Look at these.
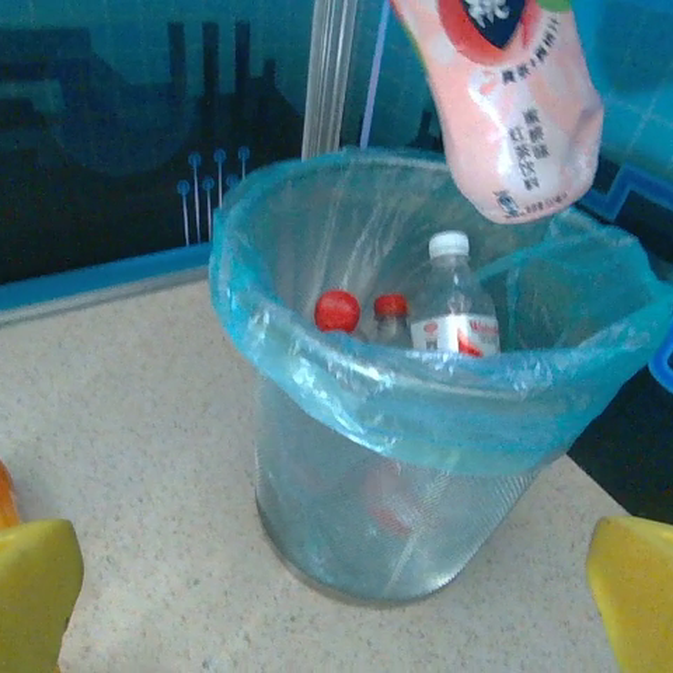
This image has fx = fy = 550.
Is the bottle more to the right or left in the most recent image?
right
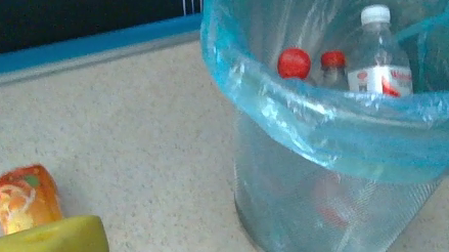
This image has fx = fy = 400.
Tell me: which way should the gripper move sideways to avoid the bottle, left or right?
left
